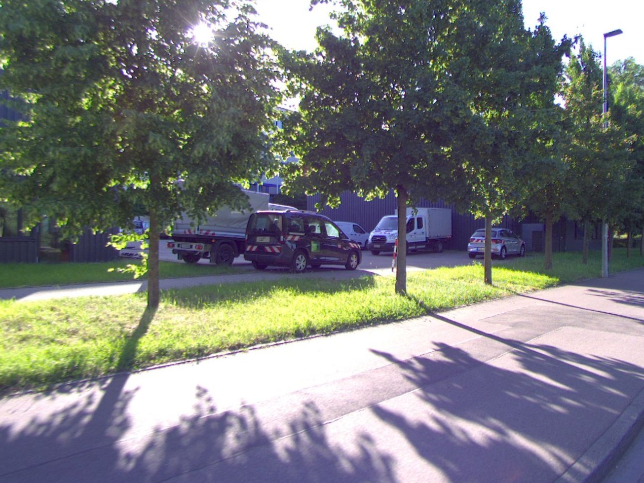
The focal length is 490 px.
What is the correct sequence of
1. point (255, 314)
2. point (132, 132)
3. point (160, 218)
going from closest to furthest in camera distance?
point (132, 132)
point (160, 218)
point (255, 314)

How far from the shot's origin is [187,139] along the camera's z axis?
7549 millimetres

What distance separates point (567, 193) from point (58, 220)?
534 inches

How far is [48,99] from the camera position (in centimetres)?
701

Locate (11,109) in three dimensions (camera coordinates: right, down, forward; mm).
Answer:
(-3610, -1487, 5862)

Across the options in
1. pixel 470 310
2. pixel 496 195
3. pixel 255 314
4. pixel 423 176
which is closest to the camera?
pixel 255 314

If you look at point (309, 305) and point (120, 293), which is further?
point (120, 293)

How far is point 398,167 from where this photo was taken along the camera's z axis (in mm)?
8343

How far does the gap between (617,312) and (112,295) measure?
936cm

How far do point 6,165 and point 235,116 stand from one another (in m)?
3.85

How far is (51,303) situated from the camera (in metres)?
8.10

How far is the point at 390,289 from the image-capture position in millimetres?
10593

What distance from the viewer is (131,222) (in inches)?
279

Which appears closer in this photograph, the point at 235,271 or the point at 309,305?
the point at 309,305

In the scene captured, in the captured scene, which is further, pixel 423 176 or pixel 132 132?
pixel 423 176

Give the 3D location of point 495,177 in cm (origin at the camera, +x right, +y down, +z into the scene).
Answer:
(300, -106, 830)

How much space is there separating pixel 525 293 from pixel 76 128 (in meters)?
10.0

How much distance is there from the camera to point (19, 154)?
705cm

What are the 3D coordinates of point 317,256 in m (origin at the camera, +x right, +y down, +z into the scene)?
(-0.12, 0.45, 15.16)

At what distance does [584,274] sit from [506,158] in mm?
11026

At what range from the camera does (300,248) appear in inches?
585

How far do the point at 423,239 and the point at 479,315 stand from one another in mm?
18779

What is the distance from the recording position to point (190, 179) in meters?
5.98
